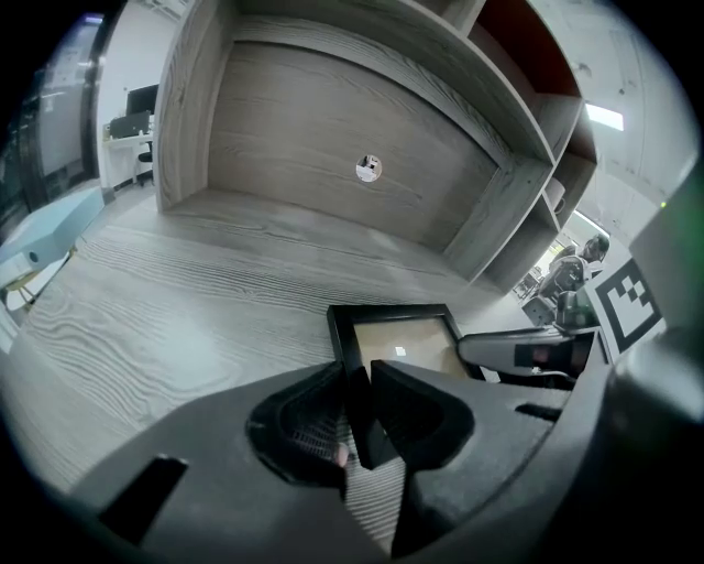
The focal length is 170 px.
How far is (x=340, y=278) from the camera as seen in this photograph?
19.5 centimetres

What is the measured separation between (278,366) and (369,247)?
0.232m

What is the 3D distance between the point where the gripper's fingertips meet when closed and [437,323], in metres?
0.093

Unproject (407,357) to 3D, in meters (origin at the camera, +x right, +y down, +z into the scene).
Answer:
(0.046, 0.065, 0.129)

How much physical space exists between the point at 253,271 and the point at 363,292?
0.396 ft

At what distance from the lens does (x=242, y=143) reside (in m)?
0.212

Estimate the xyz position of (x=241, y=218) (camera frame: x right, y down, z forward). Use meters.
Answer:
(-0.163, -0.089, 0.206)

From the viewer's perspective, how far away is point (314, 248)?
0.219m

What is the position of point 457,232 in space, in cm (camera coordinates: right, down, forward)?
(29.2, -13.4, 41.6)

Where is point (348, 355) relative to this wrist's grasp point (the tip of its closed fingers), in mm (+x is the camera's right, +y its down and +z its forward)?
(-12, 1, 5)

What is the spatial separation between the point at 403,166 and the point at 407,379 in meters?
0.361

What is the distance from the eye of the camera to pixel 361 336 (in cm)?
12.7

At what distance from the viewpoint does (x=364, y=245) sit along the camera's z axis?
0.285 m

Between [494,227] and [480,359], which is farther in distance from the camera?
[494,227]

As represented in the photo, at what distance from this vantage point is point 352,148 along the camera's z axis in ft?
0.840

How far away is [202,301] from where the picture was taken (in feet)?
0.351

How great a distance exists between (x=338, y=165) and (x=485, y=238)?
0.370 metres

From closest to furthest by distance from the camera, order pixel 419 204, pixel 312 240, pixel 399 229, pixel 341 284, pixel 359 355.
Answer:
pixel 359 355 < pixel 341 284 < pixel 312 240 < pixel 419 204 < pixel 399 229

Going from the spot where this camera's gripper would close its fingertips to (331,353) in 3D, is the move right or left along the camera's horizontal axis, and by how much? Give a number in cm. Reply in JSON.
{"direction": "left", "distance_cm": 2.5}

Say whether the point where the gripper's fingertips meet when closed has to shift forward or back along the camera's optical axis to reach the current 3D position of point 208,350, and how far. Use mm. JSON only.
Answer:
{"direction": "back", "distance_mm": 24}

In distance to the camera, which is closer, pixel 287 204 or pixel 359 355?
pixel 359 355

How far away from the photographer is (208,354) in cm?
8.5

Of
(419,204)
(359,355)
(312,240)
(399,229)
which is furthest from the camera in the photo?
(399,229)

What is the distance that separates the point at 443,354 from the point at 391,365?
0.082 meters

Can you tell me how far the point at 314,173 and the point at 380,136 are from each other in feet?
0.464

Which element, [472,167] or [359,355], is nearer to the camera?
[359,355]

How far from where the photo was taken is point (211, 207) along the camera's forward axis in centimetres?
20.0
